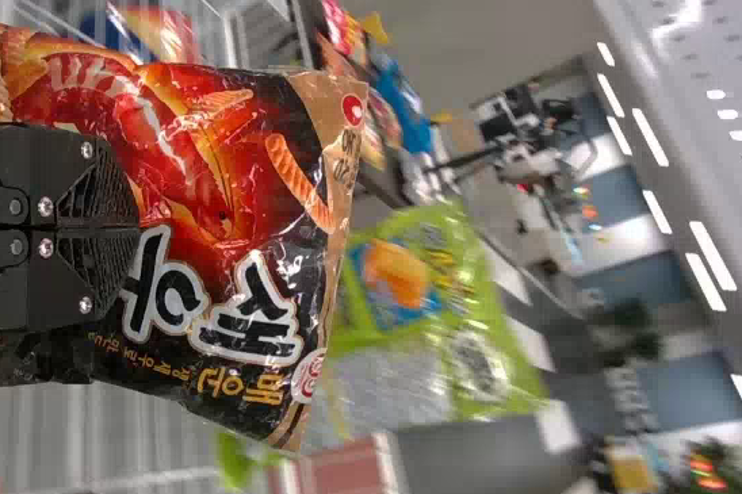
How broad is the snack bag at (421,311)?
13.0 cm
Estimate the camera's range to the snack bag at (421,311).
36.6 cm
